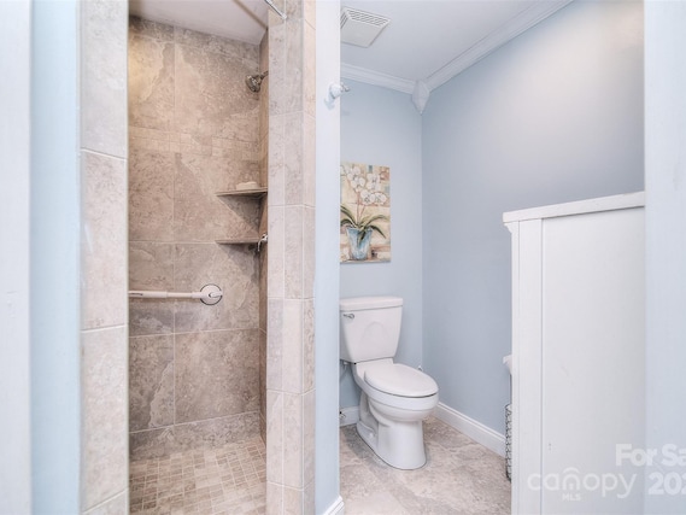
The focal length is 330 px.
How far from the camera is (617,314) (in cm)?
76

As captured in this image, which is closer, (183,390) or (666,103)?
(666,103)

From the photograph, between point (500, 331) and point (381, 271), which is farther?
point (381, 271)

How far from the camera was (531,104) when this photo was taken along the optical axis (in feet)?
5.68

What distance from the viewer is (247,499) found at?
152cm

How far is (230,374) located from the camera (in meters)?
2.03

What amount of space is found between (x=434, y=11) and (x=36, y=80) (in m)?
1.88

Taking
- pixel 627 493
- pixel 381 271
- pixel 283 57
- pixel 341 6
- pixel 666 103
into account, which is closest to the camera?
pixel 666 103

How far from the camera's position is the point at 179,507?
4.89 feet

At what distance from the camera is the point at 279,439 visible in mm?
1235

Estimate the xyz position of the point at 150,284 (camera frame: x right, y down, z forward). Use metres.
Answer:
(-1.09, 0.15, 1.89)

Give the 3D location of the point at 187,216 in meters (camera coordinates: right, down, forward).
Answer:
(-0.91, -0.24, 1.95)

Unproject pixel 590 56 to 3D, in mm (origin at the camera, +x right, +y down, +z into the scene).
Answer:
(1144, -930, 1463)

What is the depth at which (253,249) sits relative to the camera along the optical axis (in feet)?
6.92

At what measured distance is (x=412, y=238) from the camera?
8.17 ft

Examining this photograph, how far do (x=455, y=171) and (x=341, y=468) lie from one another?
195cm

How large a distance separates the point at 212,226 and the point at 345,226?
0.85m

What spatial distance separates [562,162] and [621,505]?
4.66ft

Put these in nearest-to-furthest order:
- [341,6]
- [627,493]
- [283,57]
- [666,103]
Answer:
1. [666,103]
2. [627,493]
3. [283,57]
4. [341,6]

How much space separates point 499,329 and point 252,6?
7.41 feet

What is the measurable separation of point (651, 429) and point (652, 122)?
1.61ft

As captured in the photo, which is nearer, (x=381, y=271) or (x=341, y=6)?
(x=341, y=6)

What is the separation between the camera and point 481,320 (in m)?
2.00
